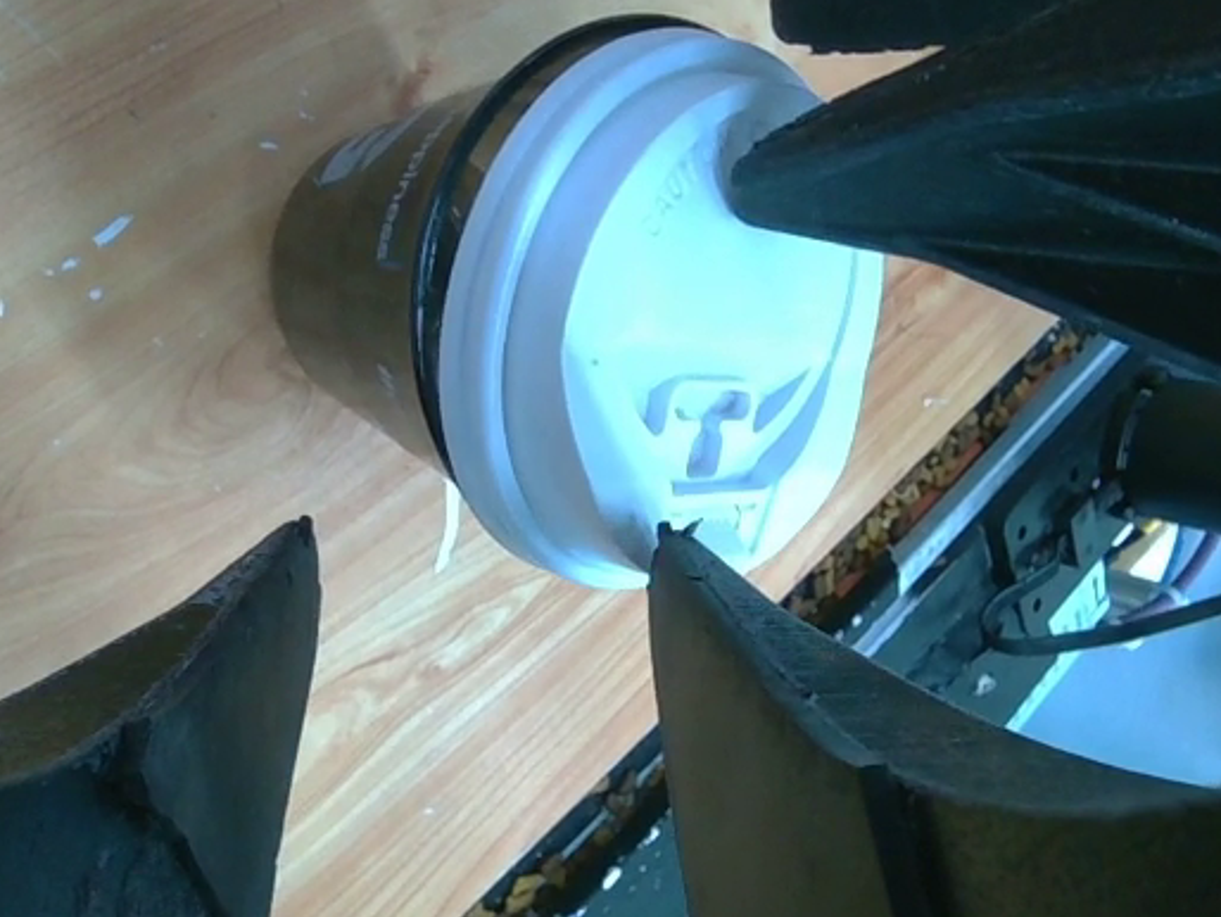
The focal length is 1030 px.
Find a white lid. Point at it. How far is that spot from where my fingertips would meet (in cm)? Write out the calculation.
Where the fingertips would meet: pixel (483, 548), depth ≈ 14.9 cm
White lid: pixel (654, 329), depth ≈ 14.6 cm
Forward = object depth − fingertip depth = 14.6 − 14.9 = -0.3 cm
Right of the fingertips ≈ 2.4 cm
Down from the fingertips ≈ -3.1 cm
Straight-line distance = √(forward² + right² + down²) = √((-0.3)² + 2.4² + (-3.1)²) = 3.9 cm
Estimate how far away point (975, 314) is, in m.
0.379
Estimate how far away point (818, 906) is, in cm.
7.4
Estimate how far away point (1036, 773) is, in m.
0.066
